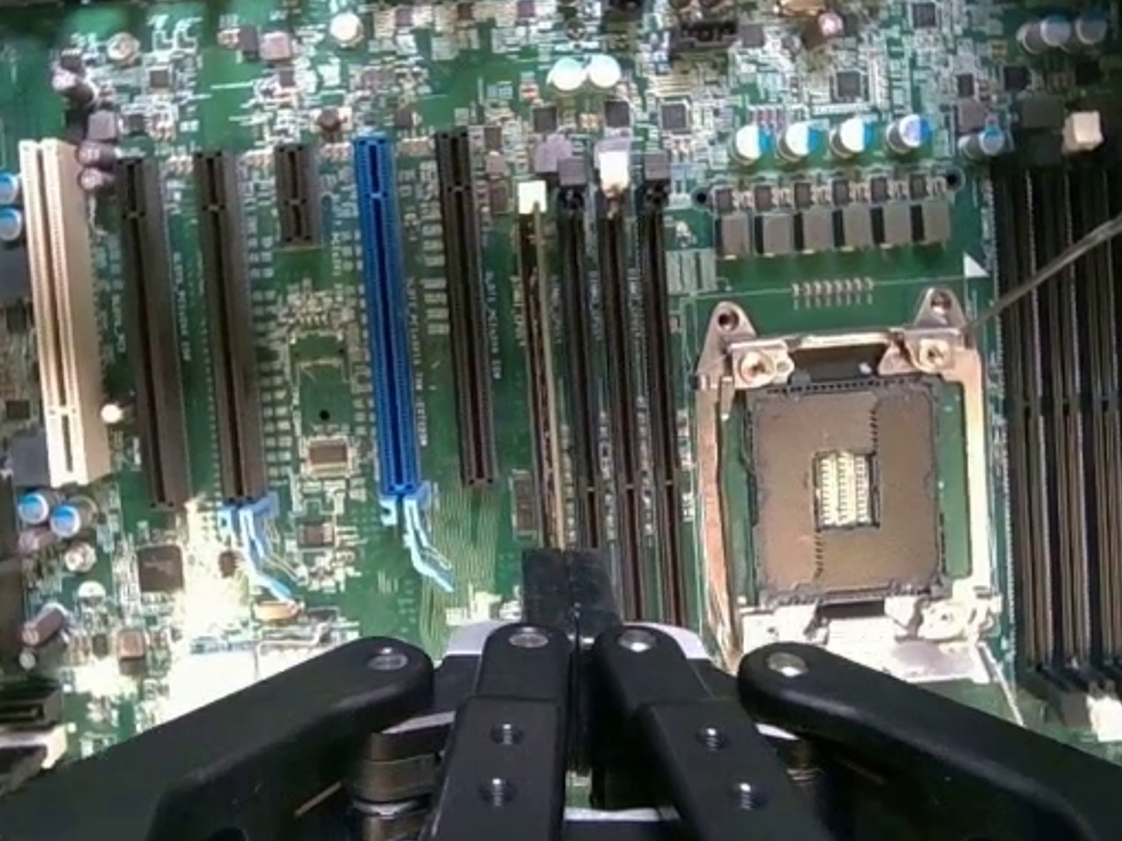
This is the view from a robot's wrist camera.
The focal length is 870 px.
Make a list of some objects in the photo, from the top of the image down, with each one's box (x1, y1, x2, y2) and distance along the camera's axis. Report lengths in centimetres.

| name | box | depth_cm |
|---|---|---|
| blue capacitor | [887, 114, 933, 156] | 21.6 |
| blue capacitor | [777, 121, 827, 163] | 21.6 |
| black expansion slot | [433, 130, 497, 487] | 21.4 |
| blue pcie slot | [352, 134, 422, 515] | 21.8 |
| white pci slot | [20, 139, 112, 487] | 20.9 |
| black ram slot | [273, 143, 321, 247] | 21.5 |
| black expansion slot | [194, 152, 266, 504] | 21.4 |
| black expansion slot | [638, 156, 691, 625] | 22.1 |
| black expansion slot | [119, 159, 191, 509] | 21.6 |
| black ram slot | [559, 187, 607, 548] | 22.0 |
| black expansion slot | [596, 192, 653, 621] | 22.0 |
| black ram slot | [517, 211, 565, 546] | 22.4 |
| blue capacitor | [18, 489, 57, 528] | 21.8 |
| blue capacitor | [48, 498, 95, 539] | 21.9 |

